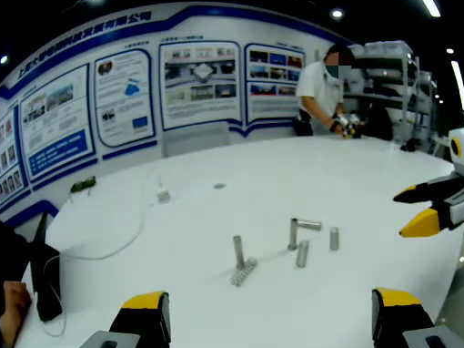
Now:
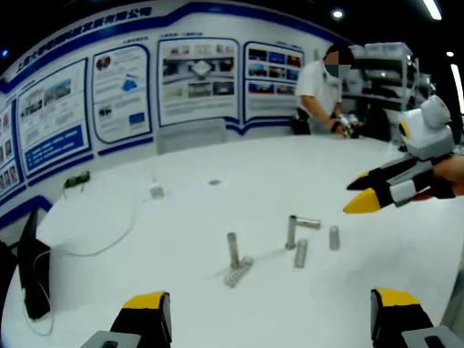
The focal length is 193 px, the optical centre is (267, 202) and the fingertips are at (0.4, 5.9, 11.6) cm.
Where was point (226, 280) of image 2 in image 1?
[232, 280]
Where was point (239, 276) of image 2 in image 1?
[245, 276]
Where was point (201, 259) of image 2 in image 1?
[208, 261]
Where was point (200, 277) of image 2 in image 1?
[207, 278]
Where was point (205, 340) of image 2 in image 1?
[211, 336]
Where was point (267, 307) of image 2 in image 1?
[270, 305]
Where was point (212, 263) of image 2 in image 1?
[218, 264]
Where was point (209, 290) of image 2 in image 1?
[215, 290]
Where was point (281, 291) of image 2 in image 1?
[284, 290]
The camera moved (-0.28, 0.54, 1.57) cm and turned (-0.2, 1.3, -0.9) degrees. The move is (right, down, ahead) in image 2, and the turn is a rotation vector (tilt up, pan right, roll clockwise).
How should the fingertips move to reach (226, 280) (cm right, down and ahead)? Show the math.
Same point in image 1: (232, 280)
Lens distortion: small
Corrected for the turn = (232, 280) rotated by (0.2, -1.3, 0.9) degrees = (226, 279)
Shift in y = 279 - 280 = -1 px, too small to triangulate
Estimated depth ≈ 24.1 cm
Right of the camera ≈ -5.5 cm
Down from the camera ≈ 10.4 cm
Offset = (right, down, depth) - fingertips = (-5.5, 10.4, 24.1) - (0.4, 5.9, 11.6) = (-5.9, 4.5, 12.5) cm
Would the fingertips close on that exact spot? no
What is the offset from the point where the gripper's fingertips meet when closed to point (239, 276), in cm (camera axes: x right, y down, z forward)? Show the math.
Same point in image 1: (245, 276)
Lens distortion: small
Corrected for the turn = (245, 276) rotated by (0.2, -1.3, 0.9) degrees = (239, 275)
Shift in y = 275 - 276 = -1 px, too small to triangulate
Estimated depth ≈ 25.3 cm
Right of the camera ≈ -3.8 cm
Down from the camera ≈ 10.3 cm
Offset = (right, down, depth) - fingertips = (-3.8, 10.3, 25.3) - (0.4, 5.9, 11.6) = (-4.2, 4.4, 13.7) cm
Would the fingertips close on that exact spot? no
